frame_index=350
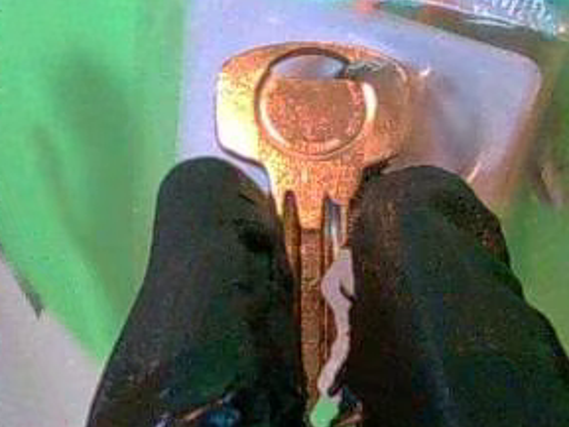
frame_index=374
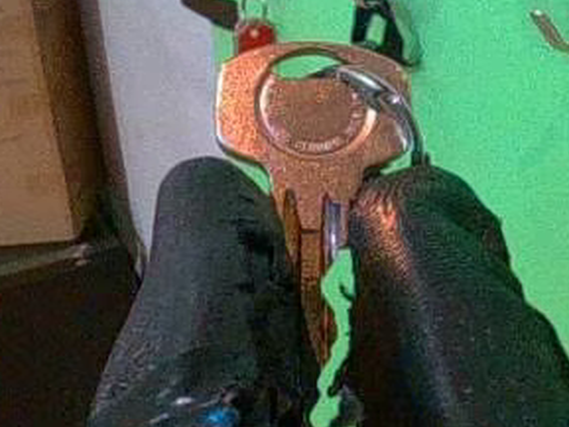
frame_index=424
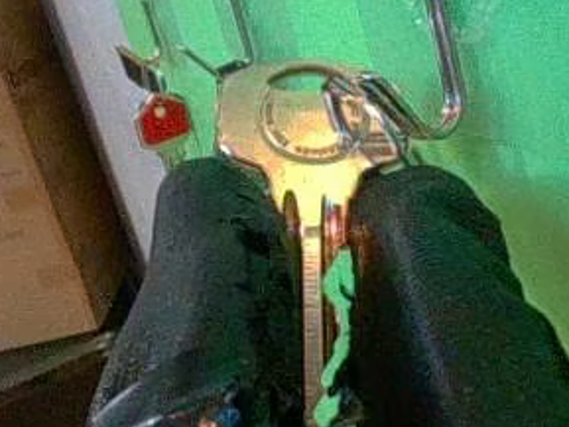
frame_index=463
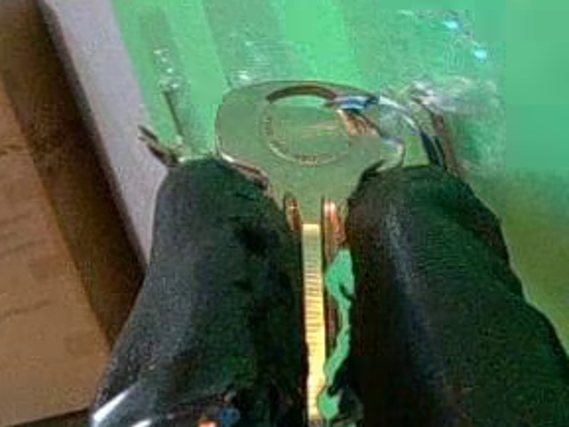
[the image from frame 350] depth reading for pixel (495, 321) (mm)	71
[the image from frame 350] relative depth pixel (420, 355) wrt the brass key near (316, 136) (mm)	-31
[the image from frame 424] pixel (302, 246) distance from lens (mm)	93
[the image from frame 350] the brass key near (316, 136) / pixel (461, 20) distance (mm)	31
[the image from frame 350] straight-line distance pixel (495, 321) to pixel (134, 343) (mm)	31
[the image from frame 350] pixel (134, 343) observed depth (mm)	69
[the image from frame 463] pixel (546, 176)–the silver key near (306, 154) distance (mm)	31
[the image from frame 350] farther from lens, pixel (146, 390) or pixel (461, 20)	pixel (461, 20)
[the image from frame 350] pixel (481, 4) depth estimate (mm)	112
